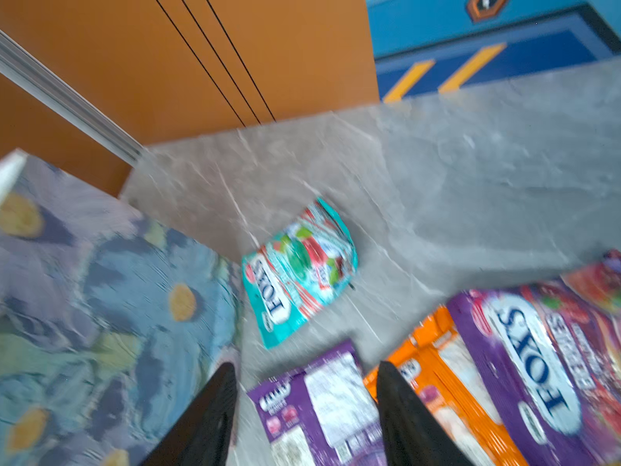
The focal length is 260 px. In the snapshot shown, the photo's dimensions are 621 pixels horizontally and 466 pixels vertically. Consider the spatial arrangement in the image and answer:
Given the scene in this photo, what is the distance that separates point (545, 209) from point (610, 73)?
0.654 feet

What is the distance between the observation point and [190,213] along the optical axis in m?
0.51

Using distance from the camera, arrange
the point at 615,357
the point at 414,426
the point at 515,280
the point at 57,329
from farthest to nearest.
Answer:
the point at 515,280 > the point at 615,357 > the point at 57,329 > the point at 414,426

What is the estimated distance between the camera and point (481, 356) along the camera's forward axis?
238 mm

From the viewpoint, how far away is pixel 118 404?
19.8 centimetres

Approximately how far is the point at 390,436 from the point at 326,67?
1.452 feet

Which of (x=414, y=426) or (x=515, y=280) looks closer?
(x=414, y=426)

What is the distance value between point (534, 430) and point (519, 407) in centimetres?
1.4

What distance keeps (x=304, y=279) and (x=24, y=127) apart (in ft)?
2.04

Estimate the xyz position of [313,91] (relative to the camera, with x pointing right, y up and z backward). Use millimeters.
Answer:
(5, 229, -448)

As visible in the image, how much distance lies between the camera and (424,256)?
32.2 cm

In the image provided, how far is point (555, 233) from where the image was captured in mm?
284

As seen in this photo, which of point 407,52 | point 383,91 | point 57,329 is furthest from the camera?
point 383,91

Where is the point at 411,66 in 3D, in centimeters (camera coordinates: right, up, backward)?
(14.9, 23.1, -38.3)

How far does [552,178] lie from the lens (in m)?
0.31

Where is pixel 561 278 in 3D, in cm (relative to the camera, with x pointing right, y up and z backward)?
(23.9, -4.0, -25.6)

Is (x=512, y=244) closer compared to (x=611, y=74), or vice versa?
(x=512, y=244)

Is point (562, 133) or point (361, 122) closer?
point (562, 133)

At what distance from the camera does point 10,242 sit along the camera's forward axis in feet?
0.54

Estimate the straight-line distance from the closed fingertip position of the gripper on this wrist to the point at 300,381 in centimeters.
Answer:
22.5

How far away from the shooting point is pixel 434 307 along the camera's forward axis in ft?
0.97

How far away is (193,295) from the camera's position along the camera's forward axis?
0.29 meters

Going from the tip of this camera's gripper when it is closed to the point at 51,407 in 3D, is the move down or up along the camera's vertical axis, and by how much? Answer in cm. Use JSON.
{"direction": "down", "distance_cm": 5.4}

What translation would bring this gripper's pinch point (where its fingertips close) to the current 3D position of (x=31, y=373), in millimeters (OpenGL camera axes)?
(-166, -32, -61)

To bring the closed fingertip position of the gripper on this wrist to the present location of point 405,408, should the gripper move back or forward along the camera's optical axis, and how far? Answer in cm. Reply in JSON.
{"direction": "back", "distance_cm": 2.4}

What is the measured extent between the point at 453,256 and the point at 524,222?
0.269 feet

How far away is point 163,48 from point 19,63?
11.86 inches
